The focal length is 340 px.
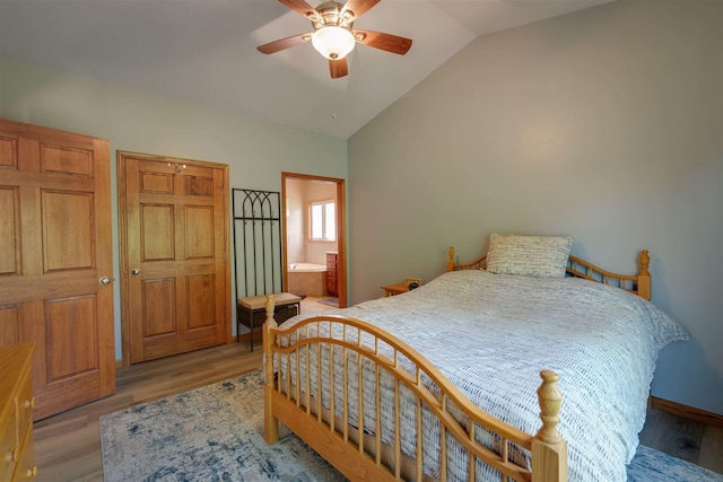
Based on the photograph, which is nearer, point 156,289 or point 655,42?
point 655,42

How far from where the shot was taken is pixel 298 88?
11.5 ft

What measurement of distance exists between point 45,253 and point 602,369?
10.7ft

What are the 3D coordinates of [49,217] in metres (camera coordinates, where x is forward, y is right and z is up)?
(2.31, -2.14, 0.16)

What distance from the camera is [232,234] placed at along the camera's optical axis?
12.3 feet

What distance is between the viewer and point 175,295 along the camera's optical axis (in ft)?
11.1

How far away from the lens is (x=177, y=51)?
2.73 meters

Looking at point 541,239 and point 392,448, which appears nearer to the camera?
point 392,448

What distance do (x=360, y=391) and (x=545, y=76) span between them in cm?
295

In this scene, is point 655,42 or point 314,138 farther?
point 314,138

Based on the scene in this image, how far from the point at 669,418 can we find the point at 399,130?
3516mm

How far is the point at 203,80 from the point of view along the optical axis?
3.14 metres

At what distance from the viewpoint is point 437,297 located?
8.46 feet

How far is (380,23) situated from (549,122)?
1.65 m

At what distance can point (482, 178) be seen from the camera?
3.31m

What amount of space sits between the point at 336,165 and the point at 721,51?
3.67m

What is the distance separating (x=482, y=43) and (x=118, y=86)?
134 inches

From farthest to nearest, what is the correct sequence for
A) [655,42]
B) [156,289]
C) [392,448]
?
[156,289] → [655,42] → [392,448]

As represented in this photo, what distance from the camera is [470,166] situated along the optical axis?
341 centimetres

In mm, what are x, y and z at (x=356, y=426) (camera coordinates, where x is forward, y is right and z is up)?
(1476, -22, -813)

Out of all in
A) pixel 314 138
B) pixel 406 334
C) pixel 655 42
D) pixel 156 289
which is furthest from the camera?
pixel 314 138

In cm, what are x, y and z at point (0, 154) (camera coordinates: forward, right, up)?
(212, -228, 55)

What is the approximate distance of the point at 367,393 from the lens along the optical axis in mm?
1415
